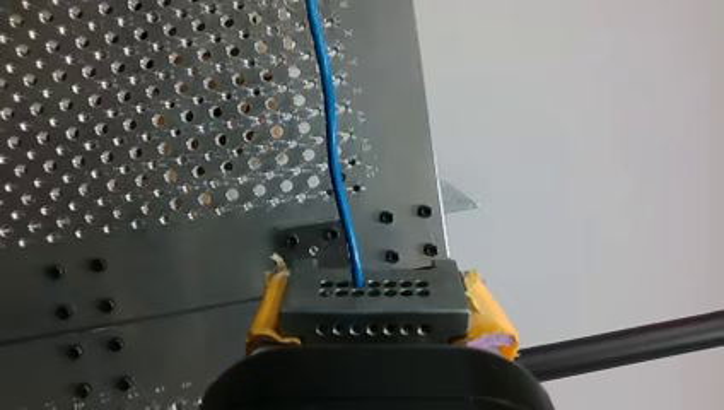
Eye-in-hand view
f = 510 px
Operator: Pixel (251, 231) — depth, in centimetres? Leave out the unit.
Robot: 37.9
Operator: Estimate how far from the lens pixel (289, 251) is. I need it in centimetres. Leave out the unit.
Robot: 37.9
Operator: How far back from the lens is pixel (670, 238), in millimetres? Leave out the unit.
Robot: 440
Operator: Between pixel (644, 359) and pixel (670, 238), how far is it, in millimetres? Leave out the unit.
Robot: 106
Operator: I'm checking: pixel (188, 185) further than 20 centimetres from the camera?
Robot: Yes
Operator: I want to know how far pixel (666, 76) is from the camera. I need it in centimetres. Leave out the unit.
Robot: 41.9
